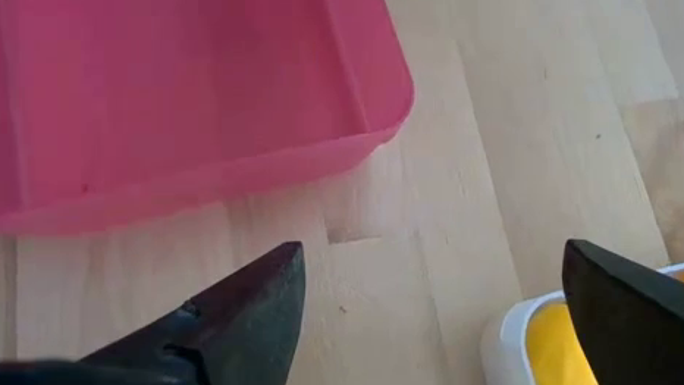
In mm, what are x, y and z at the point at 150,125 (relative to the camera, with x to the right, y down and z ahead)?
(-97, -34, 252)

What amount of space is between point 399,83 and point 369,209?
7.6 centimetres

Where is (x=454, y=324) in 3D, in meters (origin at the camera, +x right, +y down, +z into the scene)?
(0.057, 0.066, 0.238)

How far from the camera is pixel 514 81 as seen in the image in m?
0.28

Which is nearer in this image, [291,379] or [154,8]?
[291,379]

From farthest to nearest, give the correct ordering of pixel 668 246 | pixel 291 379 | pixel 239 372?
1. pixel 668 246
2. pixel 291 379
3. pixel 239 372

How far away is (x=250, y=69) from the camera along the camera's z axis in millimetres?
264

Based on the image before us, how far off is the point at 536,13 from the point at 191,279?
254 mm

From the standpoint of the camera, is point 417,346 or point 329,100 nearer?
point 417,346

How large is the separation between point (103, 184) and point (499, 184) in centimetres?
20.3

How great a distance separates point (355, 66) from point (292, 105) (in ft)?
0.14

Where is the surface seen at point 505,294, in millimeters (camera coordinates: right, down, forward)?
(85, 53, 244)

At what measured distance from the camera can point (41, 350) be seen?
22.1 centimetres

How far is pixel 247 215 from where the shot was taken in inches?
9.60

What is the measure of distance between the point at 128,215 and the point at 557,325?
7.71 inches

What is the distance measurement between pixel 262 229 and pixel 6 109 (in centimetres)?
13.8

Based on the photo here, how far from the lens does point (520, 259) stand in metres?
0.25

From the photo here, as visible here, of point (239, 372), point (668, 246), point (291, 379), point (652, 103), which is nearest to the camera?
point (239, 372)

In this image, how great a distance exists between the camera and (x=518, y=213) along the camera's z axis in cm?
25.6

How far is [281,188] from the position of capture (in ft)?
0.82

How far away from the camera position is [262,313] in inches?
3.24

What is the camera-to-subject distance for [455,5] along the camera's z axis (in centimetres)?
28.7

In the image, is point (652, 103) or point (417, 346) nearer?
point (417, 346)
